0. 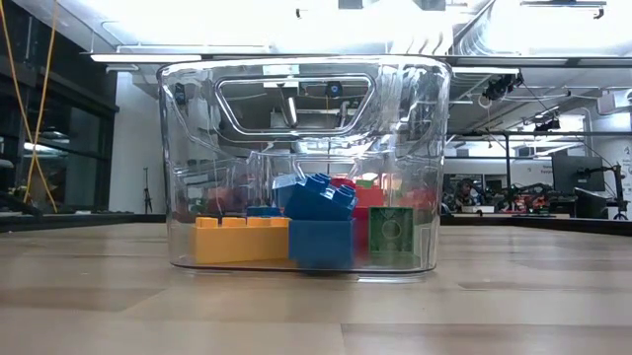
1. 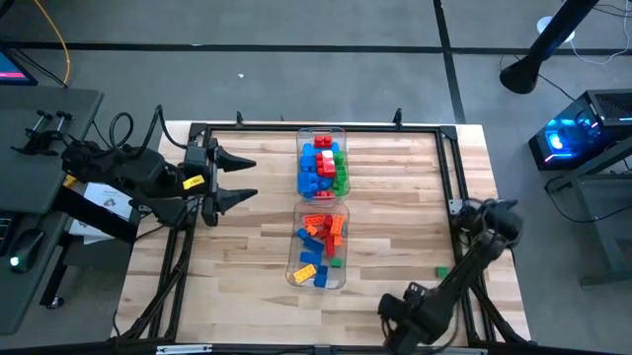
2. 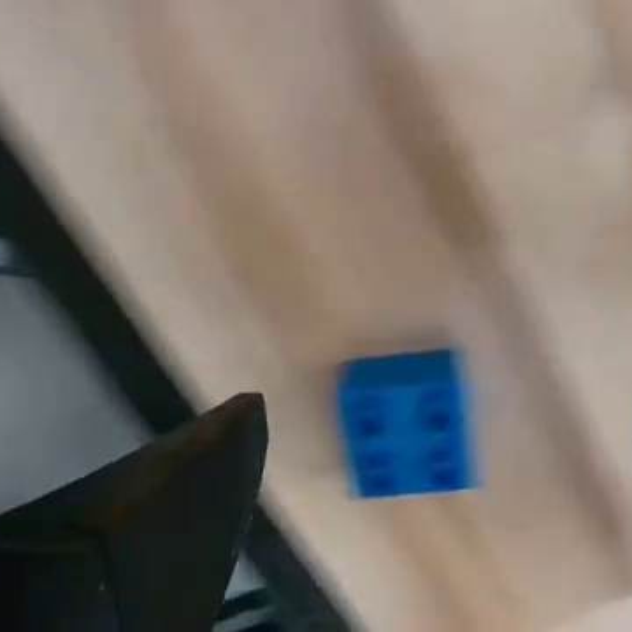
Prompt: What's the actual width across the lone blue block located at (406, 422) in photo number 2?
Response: 3 cm.

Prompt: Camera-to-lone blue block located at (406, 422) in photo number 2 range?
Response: 14 cm.

